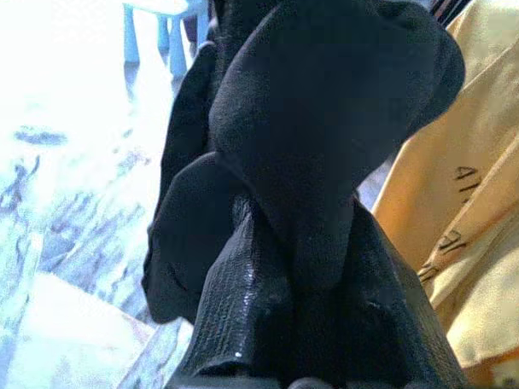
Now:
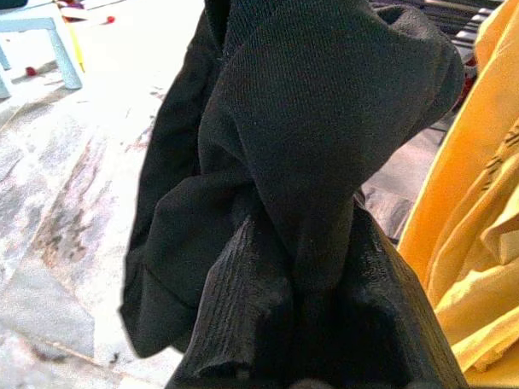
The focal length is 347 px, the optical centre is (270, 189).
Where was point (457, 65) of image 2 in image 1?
on the gripper
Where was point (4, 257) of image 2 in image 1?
out of view
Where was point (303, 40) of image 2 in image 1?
moved
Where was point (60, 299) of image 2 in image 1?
out of view
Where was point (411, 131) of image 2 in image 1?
on the gripper
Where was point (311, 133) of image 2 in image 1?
moved
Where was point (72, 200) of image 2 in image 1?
out of view
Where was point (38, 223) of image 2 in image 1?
out of view
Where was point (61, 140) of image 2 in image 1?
out of view
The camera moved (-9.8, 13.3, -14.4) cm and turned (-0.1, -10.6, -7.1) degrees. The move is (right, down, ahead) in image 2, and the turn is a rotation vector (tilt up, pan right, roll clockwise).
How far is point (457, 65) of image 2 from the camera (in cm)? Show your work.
Match in image 1: it moves with the camera, so can't triangulate
Estimated depth ≈ 7.6 cm
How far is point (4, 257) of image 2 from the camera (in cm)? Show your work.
Match in image 1: out of view, so can't triangulate
Estimated depth ≈ 88.8 cm
